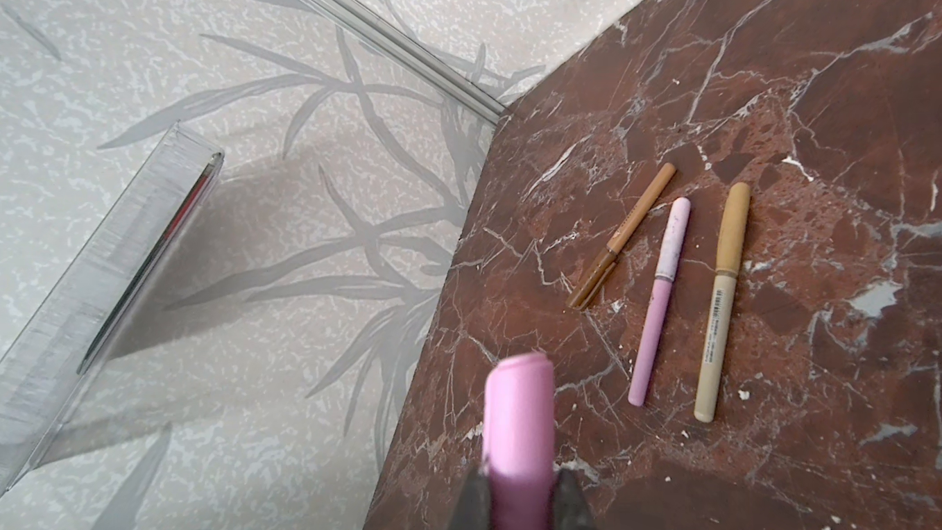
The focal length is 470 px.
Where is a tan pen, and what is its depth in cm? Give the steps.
Pixel: (737, 203)
Edge pixels: (700, 421), (740, 183)
Span in the image = sqrt((740 - 700)^2 + (421 - 183)^2) = 241 px
Actual span: about 14.0 cm
Depth = focal length * actual span / span in the image = 470 * 14.0 / 241 = 27.3 cm
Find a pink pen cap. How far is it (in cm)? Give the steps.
Pixel: (672, 243)
Edge pixels: (634, 405), (682, 197)
Span in the image = sqrt((682 - 634)^2 + (405 - 197)^2) = 213 px
Actual span: about 14.0 cm
Depth = focal length * actual span / span in the image = 470 * 14.0 / 213 = 30.9 cm
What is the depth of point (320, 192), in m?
0.689
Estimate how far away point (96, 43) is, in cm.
57.6
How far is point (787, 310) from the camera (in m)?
0.255
